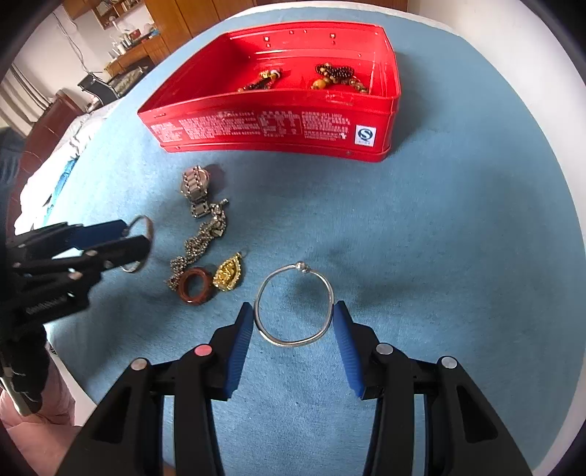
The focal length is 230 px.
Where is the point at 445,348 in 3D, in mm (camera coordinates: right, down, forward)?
(104, 67, 117)

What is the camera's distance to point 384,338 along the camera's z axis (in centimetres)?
12.7

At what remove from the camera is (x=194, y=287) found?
0.156 m

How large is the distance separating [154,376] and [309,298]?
0.339 feet

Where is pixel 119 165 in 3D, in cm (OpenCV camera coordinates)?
(-24.5, -12.0, 23.2)

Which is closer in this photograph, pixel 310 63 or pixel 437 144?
pixel 437 144

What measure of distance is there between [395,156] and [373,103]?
2.64 inches

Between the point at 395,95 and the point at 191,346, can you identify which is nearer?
the point at 395,95

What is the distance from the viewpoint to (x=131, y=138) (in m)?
0.251

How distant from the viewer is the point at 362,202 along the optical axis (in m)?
0.160

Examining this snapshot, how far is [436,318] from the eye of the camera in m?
0.125

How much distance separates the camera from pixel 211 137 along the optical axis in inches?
7.23

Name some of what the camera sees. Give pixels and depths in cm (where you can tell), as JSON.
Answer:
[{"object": "red tin", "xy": [278, 128], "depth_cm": 16.1}, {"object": "gold pendant", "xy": [229, 274], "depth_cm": 15.2}, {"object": "silver bracelet", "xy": [296, 340]}, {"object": "silver chain", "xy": [201, 238]}, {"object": "brown ring", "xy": [196, 287]}, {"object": "metal watch", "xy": [196, 183], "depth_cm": 17.5}]

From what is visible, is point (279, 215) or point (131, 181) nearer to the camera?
point (279, 215)

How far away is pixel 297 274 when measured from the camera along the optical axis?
0.489ft

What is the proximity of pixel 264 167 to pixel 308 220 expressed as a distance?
0.066m

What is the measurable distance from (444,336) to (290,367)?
0.106m

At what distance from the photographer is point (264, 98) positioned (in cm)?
13.3
